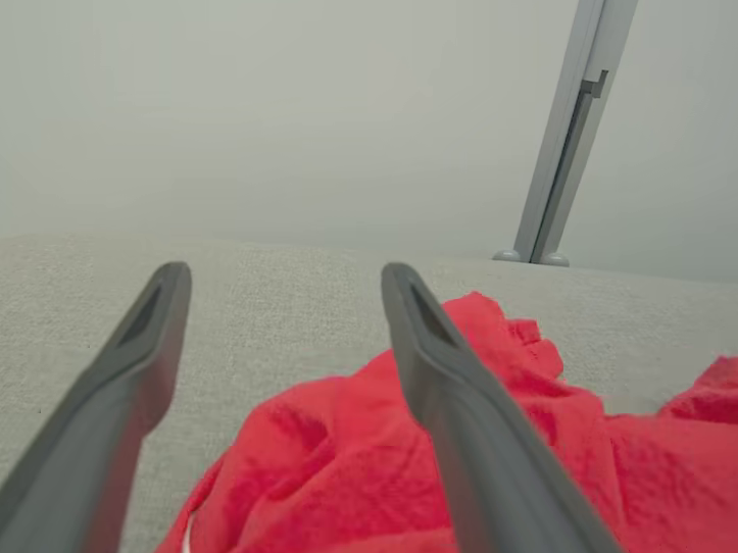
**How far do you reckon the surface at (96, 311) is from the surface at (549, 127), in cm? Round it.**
61 centimetres

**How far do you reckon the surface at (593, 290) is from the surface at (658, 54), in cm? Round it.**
40 centimetres

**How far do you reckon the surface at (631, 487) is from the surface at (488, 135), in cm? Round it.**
54 centimetres

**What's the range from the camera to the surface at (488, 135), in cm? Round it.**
Estimated at 70 centimetres.

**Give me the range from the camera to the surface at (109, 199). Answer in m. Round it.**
Maybe 0.73 metres.

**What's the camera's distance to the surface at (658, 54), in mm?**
I'd say 650 millimetres.

